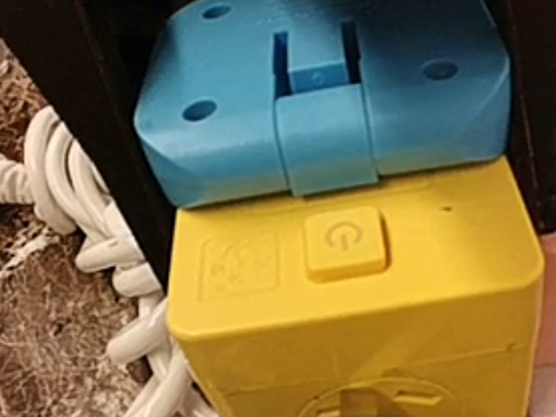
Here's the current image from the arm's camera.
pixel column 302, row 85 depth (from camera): 12 centimetres.
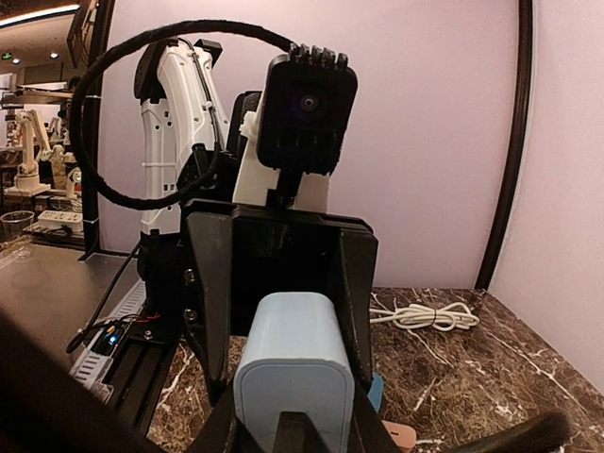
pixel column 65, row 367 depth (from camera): 33 centimetres.
